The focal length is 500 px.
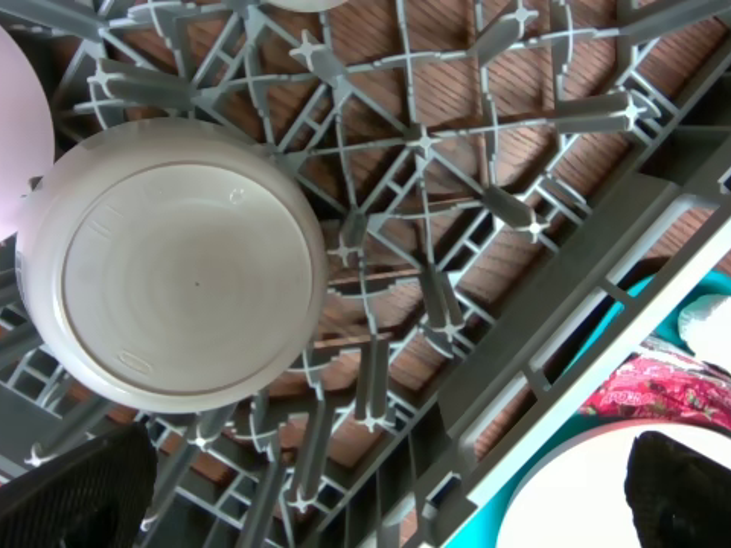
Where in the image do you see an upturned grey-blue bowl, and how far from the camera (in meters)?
(178, 282), 0.175 meters

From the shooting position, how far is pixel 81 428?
273 mm

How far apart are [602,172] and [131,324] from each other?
0.243 m

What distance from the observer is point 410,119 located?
0.852 ft

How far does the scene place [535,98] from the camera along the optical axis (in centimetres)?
25.8

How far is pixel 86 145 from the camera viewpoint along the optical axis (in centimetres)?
18.6

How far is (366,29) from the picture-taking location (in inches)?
9.88

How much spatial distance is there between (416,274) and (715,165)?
0.148m

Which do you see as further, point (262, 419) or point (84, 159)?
point (262, 419)

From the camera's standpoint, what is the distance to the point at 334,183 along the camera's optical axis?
26.9cm

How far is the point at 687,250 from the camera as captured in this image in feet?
0.595

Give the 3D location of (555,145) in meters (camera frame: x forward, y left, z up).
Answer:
(0.264, -0.103, 0.070)

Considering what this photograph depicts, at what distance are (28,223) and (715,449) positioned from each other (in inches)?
14.52

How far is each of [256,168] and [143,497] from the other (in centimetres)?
11.5

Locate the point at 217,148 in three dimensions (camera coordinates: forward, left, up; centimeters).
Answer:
(17.4, 5.1, 4.3)

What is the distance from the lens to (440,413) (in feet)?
0.937

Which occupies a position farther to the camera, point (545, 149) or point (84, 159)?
point (545, 149)

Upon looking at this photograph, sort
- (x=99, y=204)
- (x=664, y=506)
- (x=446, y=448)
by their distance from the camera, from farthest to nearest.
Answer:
(x=446, y=448) > (x=99, y=204) > (x=664, y=506)
